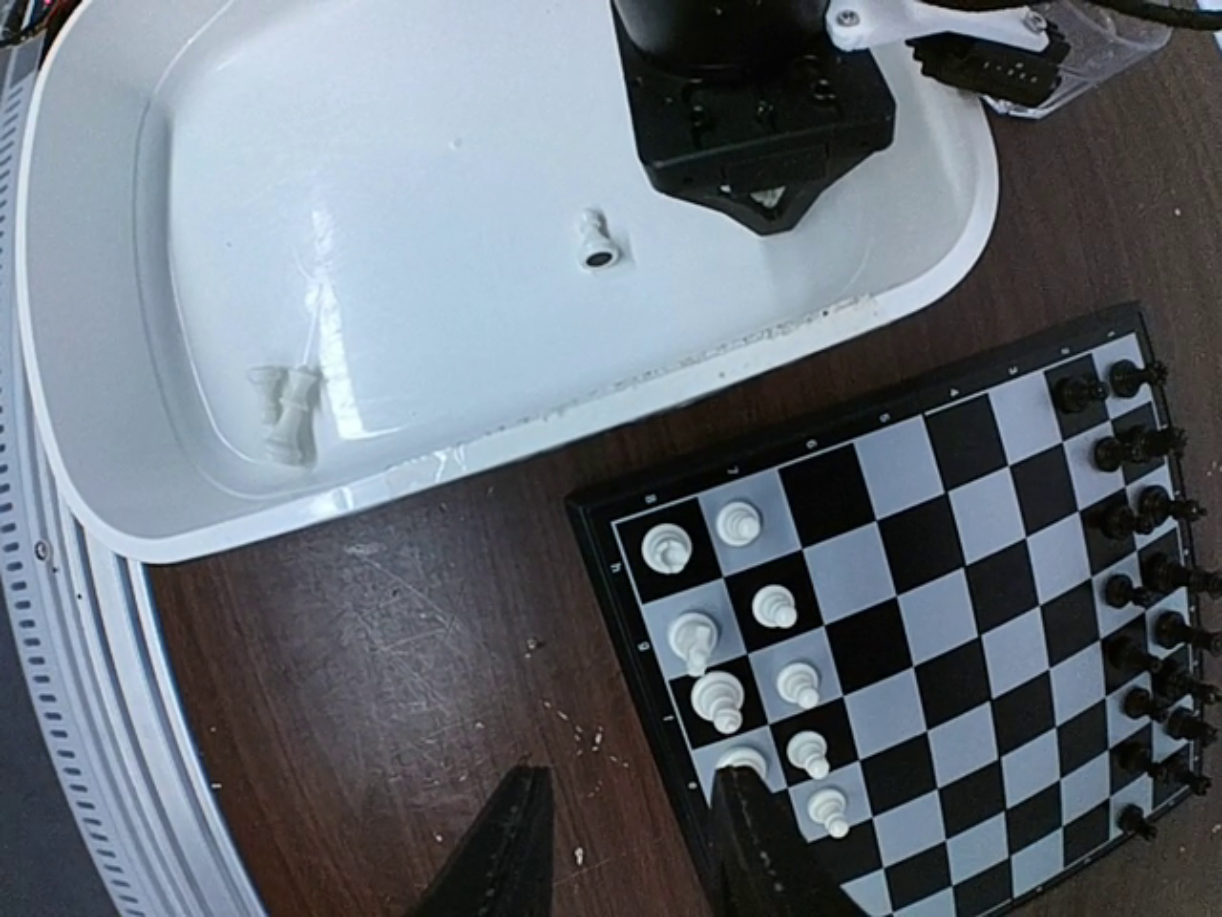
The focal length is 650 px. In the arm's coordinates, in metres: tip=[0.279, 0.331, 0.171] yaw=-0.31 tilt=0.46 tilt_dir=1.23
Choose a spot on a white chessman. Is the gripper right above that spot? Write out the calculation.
White chessman: at (694, 631)
Spot straight below the gripper: (624, 618)
Offset right in the image: about 0.023 m
Offset up in the image: about -0.001 m
Image right, in the arm's axes = (cos(yaw), sin(yaw)) = (cos(-0.31), sin(-0.31)) = (0.952, -0.305)
Image up, in the arm's axes = (-sin(yaw), cos(yaw)) = (0.305, 0.952)
Move = offset right * image right + offset up * image up = 0.023 * (0.952, -0.305) + (-0.001) * (0.305, 0.952) = (0.022, -0.008) m
New position = tip + move = (0.279, 0.331) + (0.022, -0.008) = (0.301, 0.323) m
Distance to move = sqrt(0.022^2 + (-0.008)^2) = 0.023 m
Lined up (within 0.02 m)? 0.023 >= 0.02, so no
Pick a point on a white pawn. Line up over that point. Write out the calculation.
White pawn: at (718, 696)
Spot straight below the gripper: (624, 618)
Offset right in the image: about 0.033 m
Offset up in the image: about -0.026 m
Image right, in the arm's axes = (cos(yaw), sin(yaw)) = (cos(-0.31), sin(-0.31)) = (0.952, -0.305)
Image up, in the arm's axes = (-sin(yaw), cos(yaw)) = (0.305, 0.952)
Move = offset right * image right + offset up * image up = 0.033 * (0.952, -0.305) + (-0.026) * (0.305, 0.952) = (0.023, -0.035) m
New position = tip + move = (0.279, 0.331) + (0.023, -0.035) = (0.302, 0.296) m
Distance to move = sqrt(0.023^2 + (-0.035)^2) = 0.042 m
Lined up before moving (within 0.02 m)? 0.042 >= 0.02, so no
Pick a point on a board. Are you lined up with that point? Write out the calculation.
Board: at (930, 511)
Spot straight below the gripper: (624, 618)
Offset right in the image: about 0.121 m
Offset up in the image: about 0.037 m
Image right, in the arm's axes = (cos(yaw), sin(yaw)) = (cos(-0.31), sin(-0.31)) = (0.952, -0.305)
Image up, in the arm's axes = (-sin(yaw), cos(yaw)) = (0.305, 0.952)
Move = offset right * image right + offset up * image up = 0.121 * (0.952, -0.305) + 0.037 * (0.305, 0.952) = (0.126, -0.002) m
New position = tip + move = (0.279, 0.331) + (0.126, -0.002) = (0.405, 0.329) m
Distance to move = sqrt(0.126^2 + (-0.002)^2) = 0.126 m
Lined up (within 0.02 m)? 0.126 >= 0.02, so no
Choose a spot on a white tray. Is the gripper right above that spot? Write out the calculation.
White tray: at (350, 186)
Spot straight below the gripper: (624, 618)
Offset right in the image: about -0.116 m
Offset up in the image: about 0.179 m
Image right, in the arm's axes = (cos(yaw), sin(yaw)) = (cos(-0.31), sin(-0.31)) = (0.952, -0.305)
Image up, in the arm's axes = (-sin(yaw), cos(yaw)) = (0.305, 0.952)
Move = offset right * image right + offset up * image up = -0.116 * (0.952, -0.305) + 0.179 * (0.305, 0.952) = (-0.056, 0.206) m
New position = tip + move = (0.279, 0.331) + (-0.056, 0.206) = (0.223, 0.537) m
Distance to move = sqrt((-0.056)^2 + 0.206^2) = 0.213 m
Lined up (within 0.02 m)? 0.213 >= 0.02, so no
